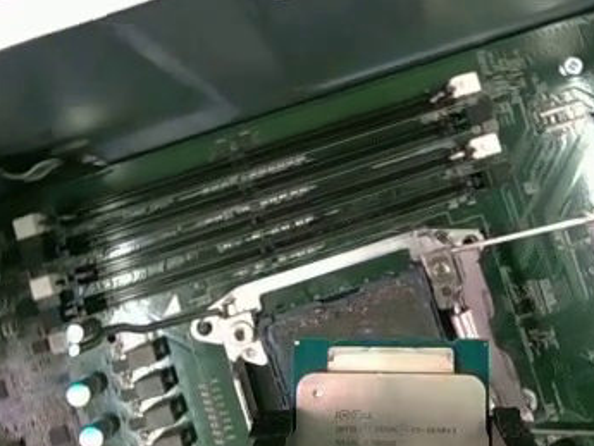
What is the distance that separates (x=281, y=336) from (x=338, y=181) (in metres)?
0.06

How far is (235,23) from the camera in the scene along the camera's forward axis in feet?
0.44

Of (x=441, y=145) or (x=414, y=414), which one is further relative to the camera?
(x=441, y=145)

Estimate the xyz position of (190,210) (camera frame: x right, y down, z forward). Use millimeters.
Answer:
(-36, -4, 236)

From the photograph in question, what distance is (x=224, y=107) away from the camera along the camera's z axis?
21.2 cm

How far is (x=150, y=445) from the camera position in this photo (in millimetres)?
238

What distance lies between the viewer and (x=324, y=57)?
188 millimetres

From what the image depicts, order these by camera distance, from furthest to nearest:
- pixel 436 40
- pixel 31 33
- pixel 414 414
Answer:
pixel 436 40 → pixel 414 414 → pixel 31 33

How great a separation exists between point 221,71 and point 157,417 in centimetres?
12.2

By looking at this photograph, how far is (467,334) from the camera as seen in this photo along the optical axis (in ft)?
0.72

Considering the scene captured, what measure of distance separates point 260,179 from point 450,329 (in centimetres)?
8.0

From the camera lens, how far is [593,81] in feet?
0.73

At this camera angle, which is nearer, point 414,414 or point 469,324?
point 414,414

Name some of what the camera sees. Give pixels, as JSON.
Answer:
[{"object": "thin wire lever", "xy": [536, 231]}]

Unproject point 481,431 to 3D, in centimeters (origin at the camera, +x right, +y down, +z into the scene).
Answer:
(4.0, 4.5, 14.9)

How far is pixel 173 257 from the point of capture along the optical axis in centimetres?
23.7

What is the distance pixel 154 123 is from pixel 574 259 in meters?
0.14

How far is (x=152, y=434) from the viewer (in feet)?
0.78
